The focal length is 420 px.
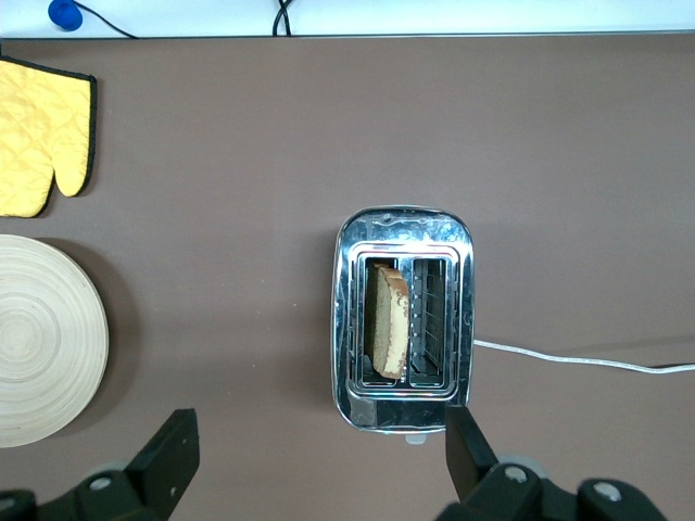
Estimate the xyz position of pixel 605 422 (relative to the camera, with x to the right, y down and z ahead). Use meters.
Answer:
(0.392, 0.247, 0.639)

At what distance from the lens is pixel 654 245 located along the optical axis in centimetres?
64.0

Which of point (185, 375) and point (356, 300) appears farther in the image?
point (185, 375)

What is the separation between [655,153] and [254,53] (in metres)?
0.632

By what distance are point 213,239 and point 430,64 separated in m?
0.423

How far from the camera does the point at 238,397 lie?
0.633 m

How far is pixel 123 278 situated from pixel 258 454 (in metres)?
0.337

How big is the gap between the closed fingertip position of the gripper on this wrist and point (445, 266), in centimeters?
32.4

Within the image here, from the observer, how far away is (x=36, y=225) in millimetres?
630

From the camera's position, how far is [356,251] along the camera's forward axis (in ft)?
1.488

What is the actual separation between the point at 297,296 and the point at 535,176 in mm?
407

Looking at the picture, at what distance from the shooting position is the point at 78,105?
61.2 cm

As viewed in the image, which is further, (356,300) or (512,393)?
(512,393)

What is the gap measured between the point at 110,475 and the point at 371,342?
0.379 meters

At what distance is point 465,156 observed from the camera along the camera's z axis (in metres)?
0.637

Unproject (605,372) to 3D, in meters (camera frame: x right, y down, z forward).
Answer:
(0.392, 0.170, 0.639)

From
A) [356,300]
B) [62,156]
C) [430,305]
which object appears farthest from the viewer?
[62,156]

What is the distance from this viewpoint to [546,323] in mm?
638

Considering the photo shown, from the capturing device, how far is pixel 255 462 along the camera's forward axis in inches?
24.95

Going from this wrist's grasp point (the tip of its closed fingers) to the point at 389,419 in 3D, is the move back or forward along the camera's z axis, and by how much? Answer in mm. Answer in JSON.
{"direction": "forward", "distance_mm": 294}

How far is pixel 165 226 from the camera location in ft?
2.075

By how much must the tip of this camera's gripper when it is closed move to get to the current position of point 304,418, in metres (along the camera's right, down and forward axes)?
(-0.058, 0.177, 0.471)

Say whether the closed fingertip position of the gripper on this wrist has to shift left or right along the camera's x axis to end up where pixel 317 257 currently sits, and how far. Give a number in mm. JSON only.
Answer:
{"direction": "left", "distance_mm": 38}

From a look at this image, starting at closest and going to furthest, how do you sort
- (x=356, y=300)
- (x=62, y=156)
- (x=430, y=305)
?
(x=356, y=300) < (x=430, y=305) < (x=62, y=156)

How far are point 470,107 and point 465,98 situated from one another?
0.67 inches

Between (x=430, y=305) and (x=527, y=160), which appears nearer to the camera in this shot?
(x=430, y=305)

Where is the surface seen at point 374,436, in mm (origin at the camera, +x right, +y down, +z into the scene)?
(36, 265, 636)
